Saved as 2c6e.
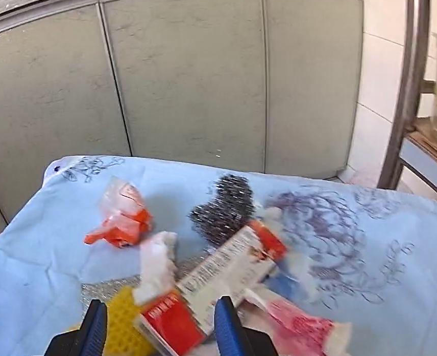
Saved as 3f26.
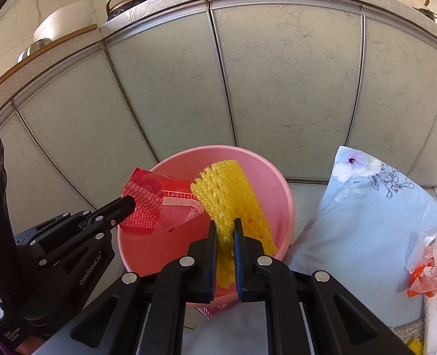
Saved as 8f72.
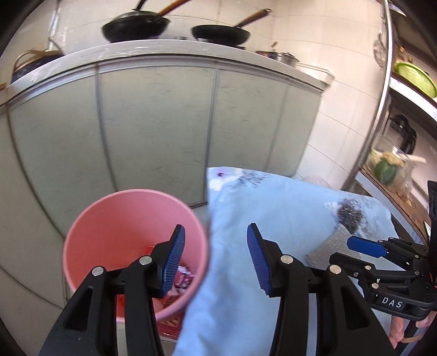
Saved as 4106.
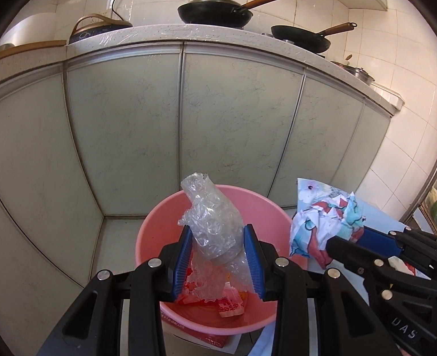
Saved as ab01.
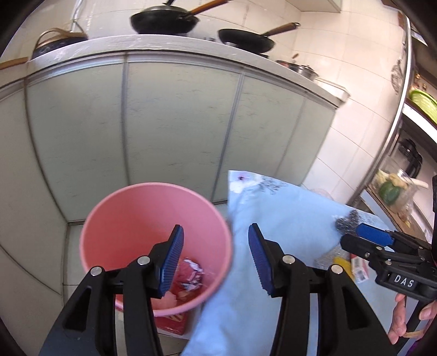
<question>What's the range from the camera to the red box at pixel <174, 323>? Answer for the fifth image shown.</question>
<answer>Somewhere near 28.4cm.</answer>
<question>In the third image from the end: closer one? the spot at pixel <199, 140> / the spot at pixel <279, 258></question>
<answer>That would be the spot at pixel <279, 258>.</answer>
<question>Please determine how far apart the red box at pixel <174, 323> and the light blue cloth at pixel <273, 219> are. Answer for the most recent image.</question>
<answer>32.4cm or so.</answer>
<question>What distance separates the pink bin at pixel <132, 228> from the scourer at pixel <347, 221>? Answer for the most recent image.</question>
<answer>Best guess: 45.4cm.</answer>
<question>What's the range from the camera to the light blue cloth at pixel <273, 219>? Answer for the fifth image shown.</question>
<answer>Depth: 29.9cm.</answer>
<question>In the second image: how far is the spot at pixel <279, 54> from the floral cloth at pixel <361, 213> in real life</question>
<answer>~42.3cm</answer>
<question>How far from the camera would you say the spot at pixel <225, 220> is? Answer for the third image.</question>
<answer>I'd say 26.3cm.</answer>
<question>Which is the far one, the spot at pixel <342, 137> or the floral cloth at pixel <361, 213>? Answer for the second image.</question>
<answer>That's the spot at pixel <342, 137>.</answer>
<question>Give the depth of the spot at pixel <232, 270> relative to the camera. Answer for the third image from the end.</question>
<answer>Around 19.9cm.</answer>
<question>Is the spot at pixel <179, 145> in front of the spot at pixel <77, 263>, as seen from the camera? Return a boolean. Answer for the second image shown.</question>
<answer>false</answer>
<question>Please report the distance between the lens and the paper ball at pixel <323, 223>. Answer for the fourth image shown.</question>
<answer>About 12.0cm from the camera.</answer>
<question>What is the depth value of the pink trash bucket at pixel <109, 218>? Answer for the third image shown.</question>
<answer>About 26.7cm.</answer>
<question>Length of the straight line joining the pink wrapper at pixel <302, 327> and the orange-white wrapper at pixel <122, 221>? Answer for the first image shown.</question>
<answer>roughly 17.9cm</answer>
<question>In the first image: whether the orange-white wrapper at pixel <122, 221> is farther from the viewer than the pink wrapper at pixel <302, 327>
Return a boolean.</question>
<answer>true</answer>
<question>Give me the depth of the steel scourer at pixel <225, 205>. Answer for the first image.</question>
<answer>Maybe 26.7cm.</answer>
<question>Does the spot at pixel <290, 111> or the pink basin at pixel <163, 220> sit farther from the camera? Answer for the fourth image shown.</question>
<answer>the spot at pixel <290, 111></answer>
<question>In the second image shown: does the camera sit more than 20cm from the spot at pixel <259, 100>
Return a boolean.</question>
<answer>true</answer>
